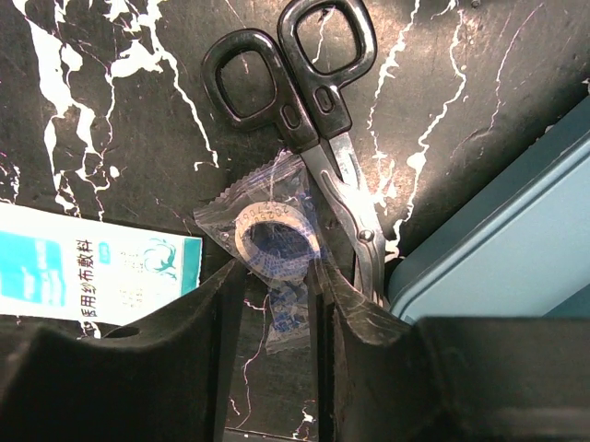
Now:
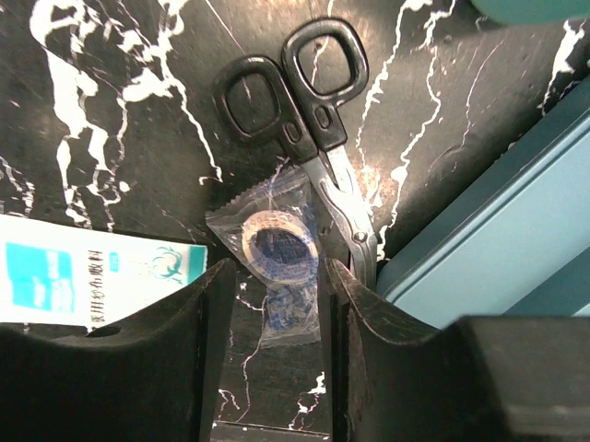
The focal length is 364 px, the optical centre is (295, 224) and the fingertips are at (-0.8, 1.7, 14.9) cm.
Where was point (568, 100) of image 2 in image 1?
out of view
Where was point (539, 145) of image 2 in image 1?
[581, 129]
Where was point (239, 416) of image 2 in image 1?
[239, 422]
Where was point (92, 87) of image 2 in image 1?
[77, 61]
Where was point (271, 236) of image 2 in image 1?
[267, 230]
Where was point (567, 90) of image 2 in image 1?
out of view
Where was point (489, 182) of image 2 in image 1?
[521, 171]
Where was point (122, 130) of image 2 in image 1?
[110, 109]
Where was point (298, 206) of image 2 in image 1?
[294, 195]
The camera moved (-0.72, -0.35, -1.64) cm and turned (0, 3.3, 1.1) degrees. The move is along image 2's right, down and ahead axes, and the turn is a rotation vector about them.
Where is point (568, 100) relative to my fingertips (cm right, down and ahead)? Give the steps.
Same point in image 1: out of view, so can't triangulate
Depth by eye ~ 14.4 cm
Right of the camera = (x - centre x) * depth / focal length = (568 - 295) * 14.4 / 364 = 10.8 cm
Down from the camera = (y - centre y) * depth / focal length = (100 - 224) * 14.4 / 364 = -4.9 cm
Offset = (right, down, depth) - fingertips = (10.8, -4.9, 14.4) - (-0.8, 1.7, 14.9) = (11.6, -6.6, -0.5) cm
Between the fingers? no
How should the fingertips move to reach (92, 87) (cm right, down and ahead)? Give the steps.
Same point in image 1: (77, 61)
Lens distortion: small
Without the rotation = (77, 61) rotated by (0, -3.3, -1.1) degrees = (44, 59)
Disparity in x = 44 - 92 = -48 px
Pixels from centre = 44 - 295 = -251 px
Depth = (focal length * move right - pixels from centre * move ahead) / disparity = (364 * (-0.72) - (-251) * (-1.64)) / (-48) = (-262.08 - 411.64) / (-48) = -673.72 / (-48) = 14.0 cm
Right of the camera = (x - centre x) * depth / focal length = (92 - 295) * 14.0 / 364 = -7.8 cm
Down from the camera = (y - centre y) * depth / focal length = (87 - 224) * 14.0 / 364 = -5.3 cm
Offset = (right, down, depth) - fingertips = (-7.8, -5.3, 14.0) - (-0.8, 1.7, 14.9) = (-7.0, -7.0, -0.9) cm
Between the fingers? no
